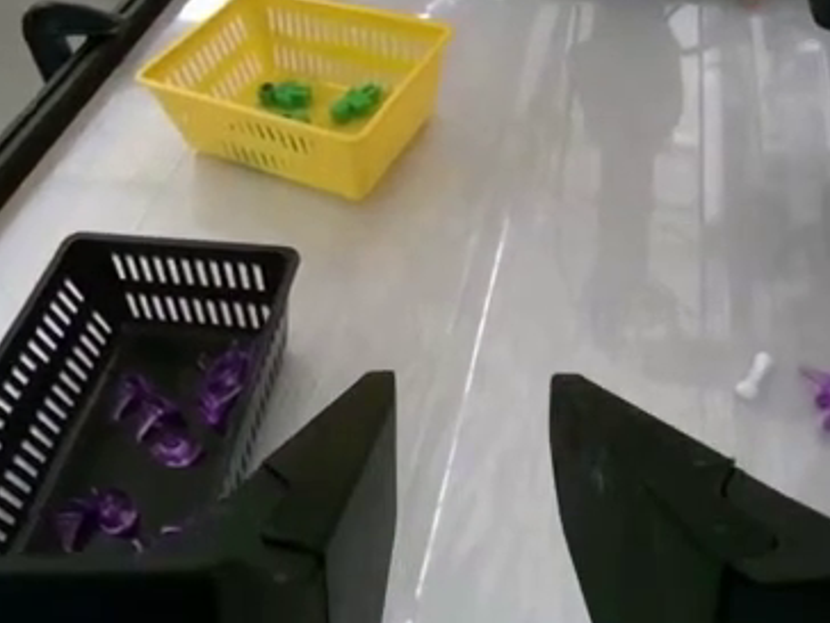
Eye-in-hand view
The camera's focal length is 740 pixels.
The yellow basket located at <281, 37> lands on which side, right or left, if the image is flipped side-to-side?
right
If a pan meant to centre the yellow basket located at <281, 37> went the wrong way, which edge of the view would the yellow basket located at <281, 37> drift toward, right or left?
left
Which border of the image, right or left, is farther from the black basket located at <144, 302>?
right
